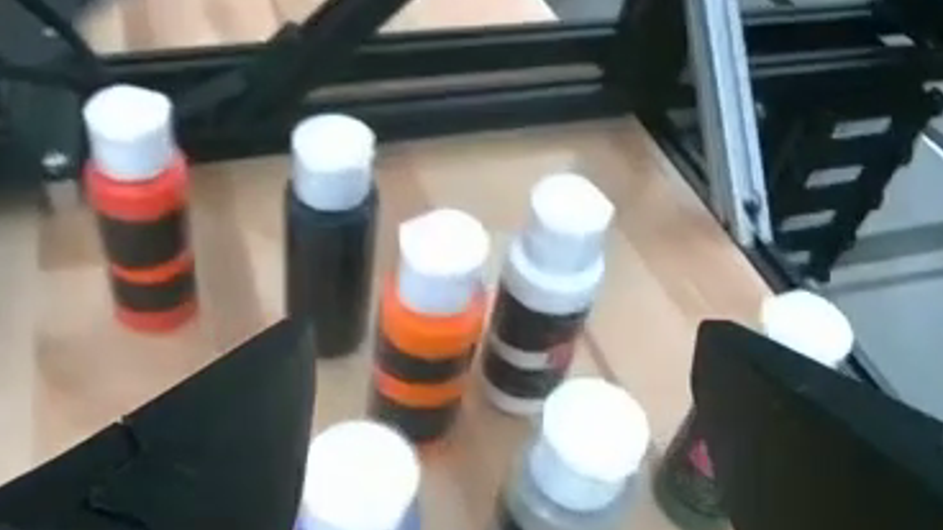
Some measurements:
In the camera image, with column numbers increasing leftward, does the red-orange bottle at <137, 177> have a larger or smaller column number than the gripper?
1) smaller 2) larger
Answer:
2) larger
In a nearest-first ordering of the black bottle at <329, 188> and the purple bottle at <357, 505> by distance from the camera, would placing the purple bottle at <357, 505> second be wrong or correct?
1) correct 2) wrong
Answer:
2) wrong
Cropping steadily from the right border, which object starts losing pixels first: the black bottle at <329, 188> or the red-orange bottle at <137, 177>?
1) the red-orange bottle 2) the black bottle
Answer:
2) the black bottle
Scanning the photo from top to bottom, which of the purple bottle at <357, 505> or the red-orange bottle at <137, 177> would you reach first?
1) the red-orange bottle 2) the purple bottle
Answer:
1) the red-orange bottle
In the OpenGL convention, where the camera looks down the negative z axis, which object has the more negative z value, the purple bottle at <357, 505> or the red-orange bottle at <137, 177>?
1) the red-orange bottle 2) the purple bottle
Answer:
1) the red-orange bottle
